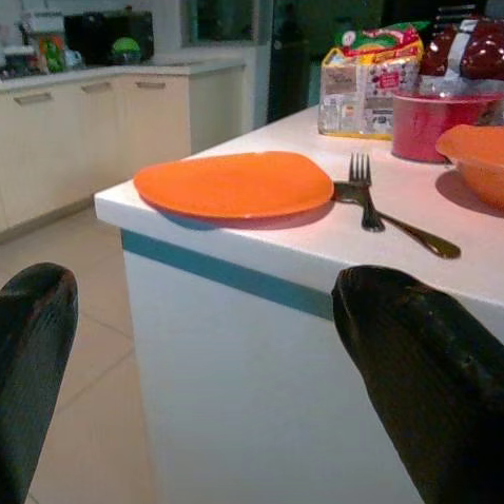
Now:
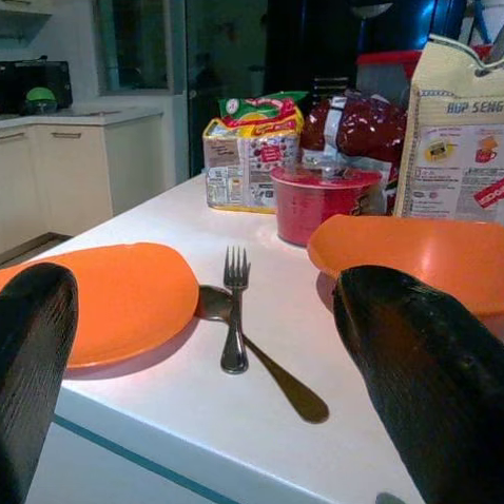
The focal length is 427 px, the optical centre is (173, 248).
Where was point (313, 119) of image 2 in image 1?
[434, 47]
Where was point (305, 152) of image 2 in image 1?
[423, 78]
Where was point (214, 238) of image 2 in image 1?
[331, 155]
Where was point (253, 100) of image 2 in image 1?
[370, 32]
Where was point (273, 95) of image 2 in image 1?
[391, 26]
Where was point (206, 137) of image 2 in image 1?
[325, 66]
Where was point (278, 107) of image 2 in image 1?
[398, 37]
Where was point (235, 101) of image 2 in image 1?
[352, 33]
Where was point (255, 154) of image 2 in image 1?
[373, 81]
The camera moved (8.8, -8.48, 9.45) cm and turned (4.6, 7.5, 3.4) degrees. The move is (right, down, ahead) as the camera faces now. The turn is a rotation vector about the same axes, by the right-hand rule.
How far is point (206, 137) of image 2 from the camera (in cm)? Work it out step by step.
In image 1: (325, 66)
Lens distortion: small
Without the rotation = (325, 66) rotated by (-4.6, -7.5, -3.4) degrees = (252, 104)
Parallax in x = 252 - 206 = 46 px
Pixels from centre = 252 - 173 = 79 px
Depth = (focal length * move right - pixels from centre * move ahead) / parallax = (427 * 8.8 - 79 * 9.45) / 46 = (3757.6 - 746.55) / 46 = 3011.05 / 46 = 65.5 cm
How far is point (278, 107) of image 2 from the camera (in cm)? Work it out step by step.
In image 1: (398, 37)
Lens distortion: small
Without the rotation = (398, 37) rotated by (-4.6, -7.5, -3.4) degrees = (314, 78)
Parallax in x = 314 - 278 = 36 px
Pixels from centre = 314 - 173 = 141 px
Depth = (focal length * move right - pixels from centre * move ahead) / parallax = (427 * 8.8 - 141 * 9.45) / 36 = (3757.6 - 1332.45) / 36 = 2425.15 / 36 = 67.4 cm
